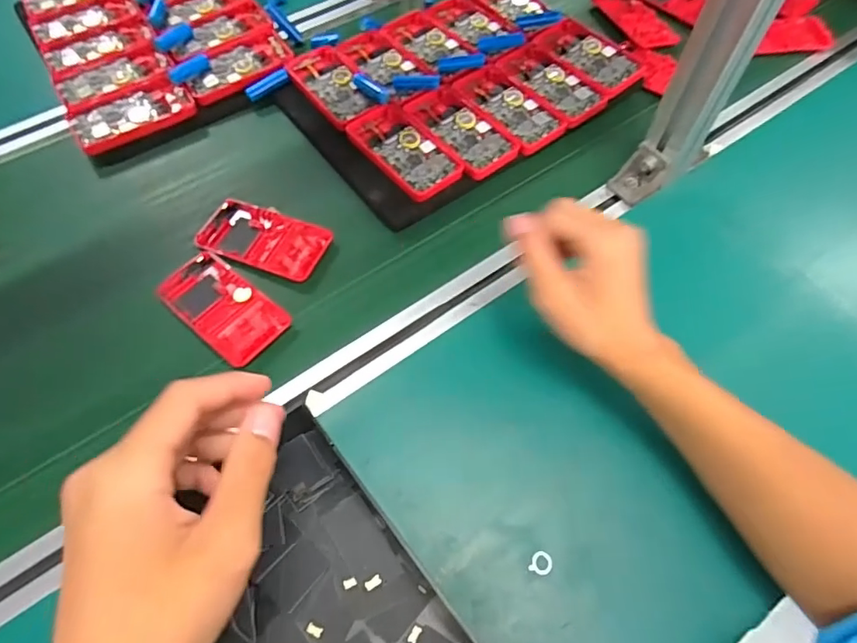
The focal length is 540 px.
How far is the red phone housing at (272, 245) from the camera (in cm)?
50.6
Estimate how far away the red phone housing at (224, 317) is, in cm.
47.0
